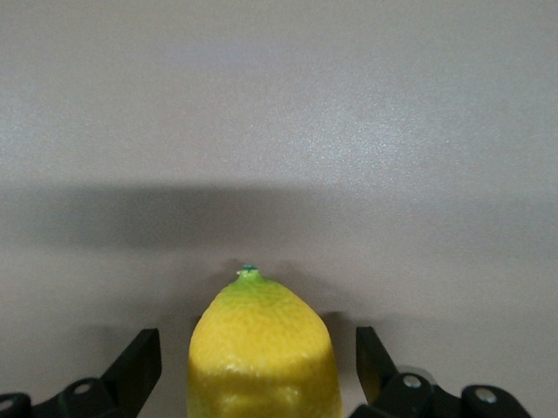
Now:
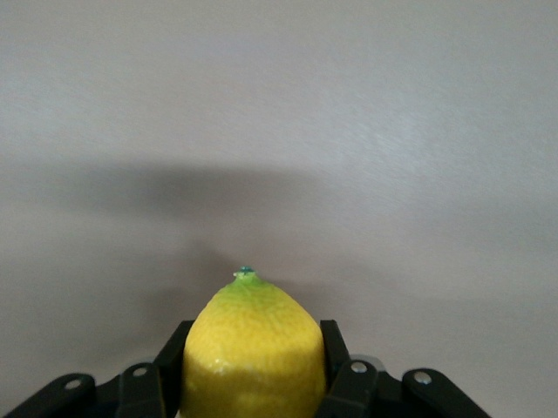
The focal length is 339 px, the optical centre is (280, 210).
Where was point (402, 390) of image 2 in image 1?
on the gripper
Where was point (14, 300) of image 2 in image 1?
out of view
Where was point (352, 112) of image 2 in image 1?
[257, 17]
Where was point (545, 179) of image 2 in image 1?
[520, 93]
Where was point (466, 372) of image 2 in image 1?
[443, 362]
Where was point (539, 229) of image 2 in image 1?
[519, 160]
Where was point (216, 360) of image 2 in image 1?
moved
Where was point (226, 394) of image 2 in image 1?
moved
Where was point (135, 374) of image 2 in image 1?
on the gripper
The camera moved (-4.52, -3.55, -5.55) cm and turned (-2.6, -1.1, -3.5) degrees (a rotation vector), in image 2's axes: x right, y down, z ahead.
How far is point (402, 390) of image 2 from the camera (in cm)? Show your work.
Match in image 1: it moves with the camera, so can't triangulate
Depth ≈ 10.7 cm
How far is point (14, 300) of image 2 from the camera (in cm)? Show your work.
Match in image 1: out of view, so can't triangulate
Depth ≈ 22.4 cm
